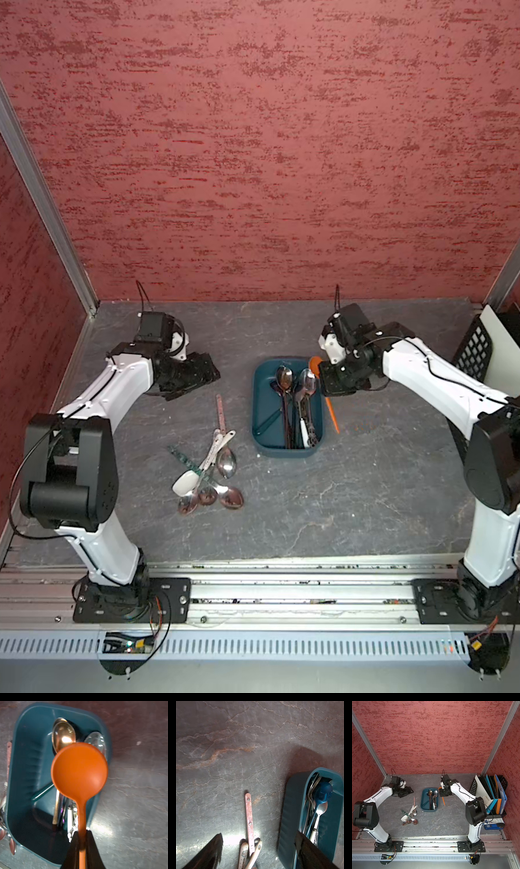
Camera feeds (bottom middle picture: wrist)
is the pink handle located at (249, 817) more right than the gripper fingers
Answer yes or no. No.
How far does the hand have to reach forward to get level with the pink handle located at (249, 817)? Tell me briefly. 78mm or so.
